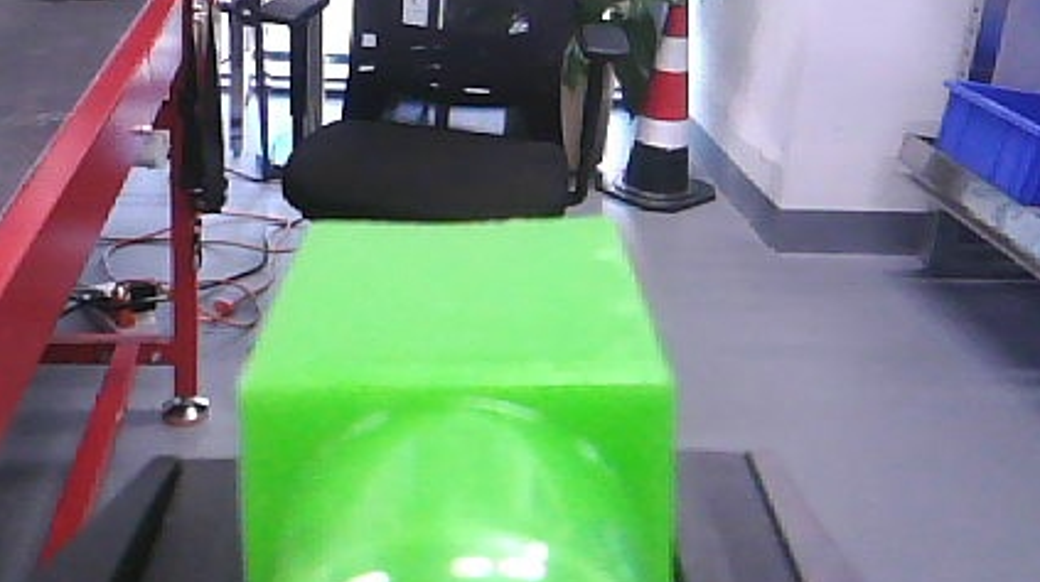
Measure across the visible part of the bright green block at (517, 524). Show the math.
Physical span: about 3.2 cm
Edges: (242, 524), (674, 524)
Span in the image = 674 - 242 = 432 px
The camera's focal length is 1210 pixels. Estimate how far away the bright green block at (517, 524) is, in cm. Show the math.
Distance = focal length * physical span / span in the image = 1210 * 3.2 / 432 = 9.0 cm
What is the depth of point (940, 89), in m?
2.630
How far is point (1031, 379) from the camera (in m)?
2.310
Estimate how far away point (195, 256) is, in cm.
193.4
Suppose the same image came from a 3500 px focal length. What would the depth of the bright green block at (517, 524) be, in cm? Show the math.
Distance = focal length * physical span / span in the image = 3500 * 3.2 / 432 = 25.9 cm
